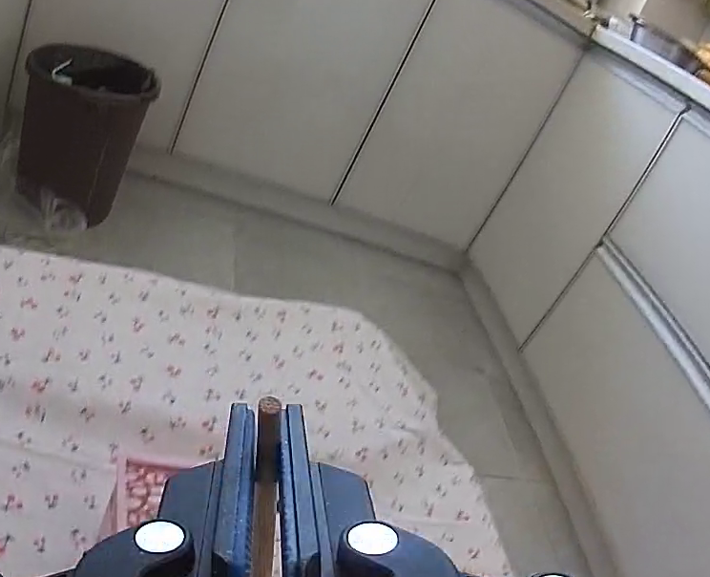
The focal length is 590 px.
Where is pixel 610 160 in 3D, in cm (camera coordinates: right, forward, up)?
(54.4, 113.9, 26.3)

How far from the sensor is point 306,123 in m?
1.267

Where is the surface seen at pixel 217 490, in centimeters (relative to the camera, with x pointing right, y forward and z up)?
(-2.2, 9.1, -3.3)

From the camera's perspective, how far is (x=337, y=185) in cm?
138.2

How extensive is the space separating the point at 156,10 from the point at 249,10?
189 mm

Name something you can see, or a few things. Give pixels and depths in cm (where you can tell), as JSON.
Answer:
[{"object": "pink perforated holder", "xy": [141, 487], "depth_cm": 34.6}, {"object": "wooden chopstick", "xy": [262, 516]}, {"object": "cherry-print cloth", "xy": [41, 382], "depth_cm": 44.3}, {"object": "brown waste bin", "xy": [89, 134], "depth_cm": 90.4}]

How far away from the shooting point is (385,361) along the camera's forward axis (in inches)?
27.30

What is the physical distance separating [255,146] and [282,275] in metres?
0.300

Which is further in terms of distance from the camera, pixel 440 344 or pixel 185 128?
pixel 440 344

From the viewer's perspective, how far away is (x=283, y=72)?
1184 mm

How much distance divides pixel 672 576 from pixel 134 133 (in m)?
1.196

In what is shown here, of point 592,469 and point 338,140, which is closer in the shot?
point 592,469

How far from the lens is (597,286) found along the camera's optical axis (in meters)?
1.106

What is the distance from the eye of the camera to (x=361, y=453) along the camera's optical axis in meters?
0.555

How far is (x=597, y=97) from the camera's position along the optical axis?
1.205 metres

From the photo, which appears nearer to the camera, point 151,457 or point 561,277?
point 151,457

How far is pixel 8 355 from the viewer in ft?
1.463

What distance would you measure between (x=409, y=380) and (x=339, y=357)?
0.291ft
